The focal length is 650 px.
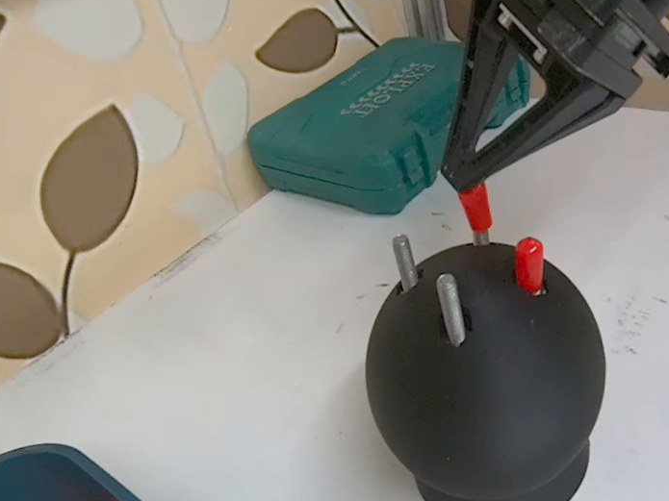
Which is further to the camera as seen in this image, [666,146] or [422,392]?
[666,146]

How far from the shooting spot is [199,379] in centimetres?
47.8

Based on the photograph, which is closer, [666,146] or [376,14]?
[666,146]

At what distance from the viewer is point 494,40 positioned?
289 mm

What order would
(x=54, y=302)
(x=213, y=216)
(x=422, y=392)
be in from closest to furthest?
(x=422, y=392) < (x=54, y=302) < (x=213, y=216)

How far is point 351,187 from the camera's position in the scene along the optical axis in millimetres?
595

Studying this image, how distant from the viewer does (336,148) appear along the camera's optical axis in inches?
23.49

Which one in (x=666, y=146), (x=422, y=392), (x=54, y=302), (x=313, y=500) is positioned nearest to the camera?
(x=422, y=392)

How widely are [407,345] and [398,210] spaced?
31.3 centimetres

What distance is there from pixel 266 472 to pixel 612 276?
0.262 metres

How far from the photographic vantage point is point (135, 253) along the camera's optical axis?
631mm

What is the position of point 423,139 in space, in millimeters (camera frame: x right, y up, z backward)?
(83, 89, -580)

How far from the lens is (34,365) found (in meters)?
0.555

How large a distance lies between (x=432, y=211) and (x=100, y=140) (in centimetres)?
27.8

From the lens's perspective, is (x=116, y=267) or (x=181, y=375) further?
(x=116, y=267)

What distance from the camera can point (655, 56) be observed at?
10.43 inches

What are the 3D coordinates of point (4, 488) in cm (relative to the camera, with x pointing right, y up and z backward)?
(-16.4, -11.7, -35.9)

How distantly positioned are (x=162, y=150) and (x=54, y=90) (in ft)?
0.308

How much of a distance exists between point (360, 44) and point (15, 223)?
40.2cm

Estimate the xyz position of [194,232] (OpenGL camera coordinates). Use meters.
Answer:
(-0.125, 0.011, -0.668)

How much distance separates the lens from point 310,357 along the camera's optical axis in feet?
1.510

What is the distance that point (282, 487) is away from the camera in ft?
1.213

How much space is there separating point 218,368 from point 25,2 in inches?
11.28
